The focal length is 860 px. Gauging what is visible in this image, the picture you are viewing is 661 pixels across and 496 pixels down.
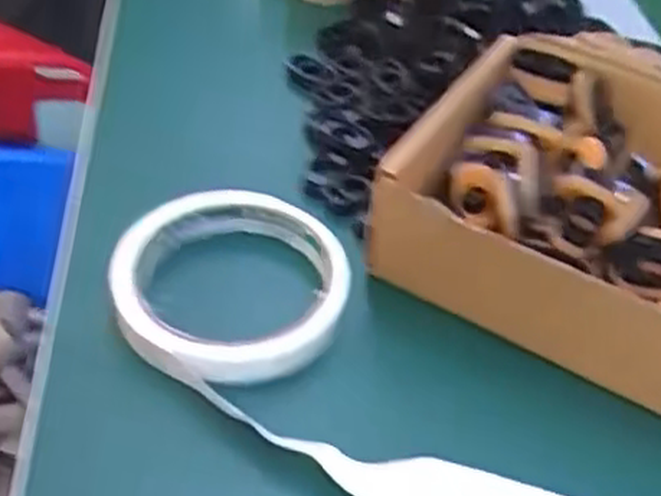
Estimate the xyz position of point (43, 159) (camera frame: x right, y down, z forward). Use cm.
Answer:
(-30.9, -9.6, 93.3)

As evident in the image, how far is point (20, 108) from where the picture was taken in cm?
136.3

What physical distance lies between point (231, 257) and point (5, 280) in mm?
730

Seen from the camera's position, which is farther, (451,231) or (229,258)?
(229,258)

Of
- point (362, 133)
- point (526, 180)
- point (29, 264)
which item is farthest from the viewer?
point (29, 264)

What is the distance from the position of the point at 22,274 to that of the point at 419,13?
69.0cm

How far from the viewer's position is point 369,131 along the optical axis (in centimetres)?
41.7

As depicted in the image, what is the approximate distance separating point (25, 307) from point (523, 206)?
2.687 feet

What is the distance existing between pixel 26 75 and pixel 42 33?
398 millimetres

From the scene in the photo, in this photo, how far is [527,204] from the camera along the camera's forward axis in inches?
14.80

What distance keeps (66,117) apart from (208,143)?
1.764 feet

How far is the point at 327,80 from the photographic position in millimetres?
451

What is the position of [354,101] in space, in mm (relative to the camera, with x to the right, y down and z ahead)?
(13, -76, 445)

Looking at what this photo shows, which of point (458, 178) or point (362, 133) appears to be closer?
point (458, 178)

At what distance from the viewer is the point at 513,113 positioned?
1.263 ft

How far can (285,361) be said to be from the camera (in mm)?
320

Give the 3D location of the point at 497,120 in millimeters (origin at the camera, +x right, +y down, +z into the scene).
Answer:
(75, -58, 386)

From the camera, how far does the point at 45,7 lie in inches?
36.20

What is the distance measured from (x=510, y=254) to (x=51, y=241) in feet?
2.571

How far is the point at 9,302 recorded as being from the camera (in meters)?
1.039

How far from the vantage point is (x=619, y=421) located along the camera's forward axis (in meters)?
0.332

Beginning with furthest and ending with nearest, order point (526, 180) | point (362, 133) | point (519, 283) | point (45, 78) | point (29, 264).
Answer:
point (45, 78)
point (29, 264)
point (362, 133)
point (526, 180)
point (519, 283)

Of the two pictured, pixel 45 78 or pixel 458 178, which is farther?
pixel 45 78
